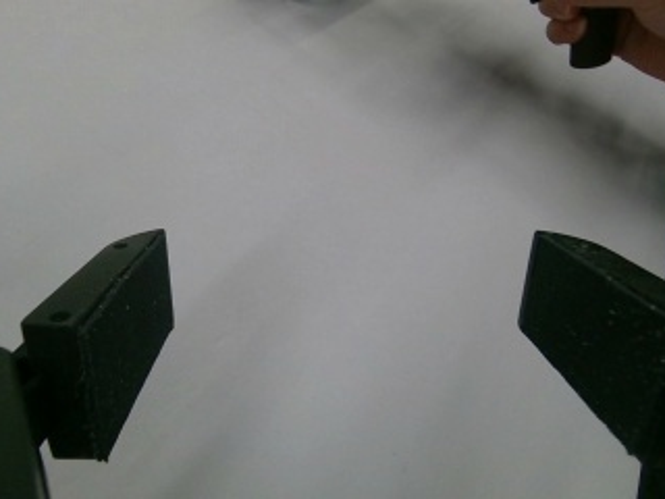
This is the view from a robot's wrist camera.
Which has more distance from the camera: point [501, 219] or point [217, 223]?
point [501, 219]
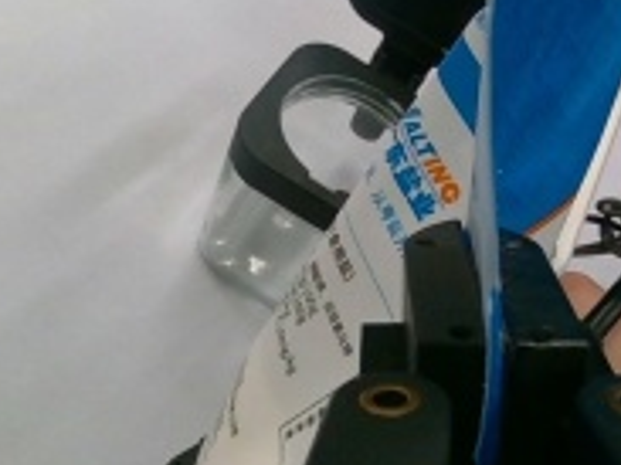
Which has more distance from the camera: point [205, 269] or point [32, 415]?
point [205, 269]
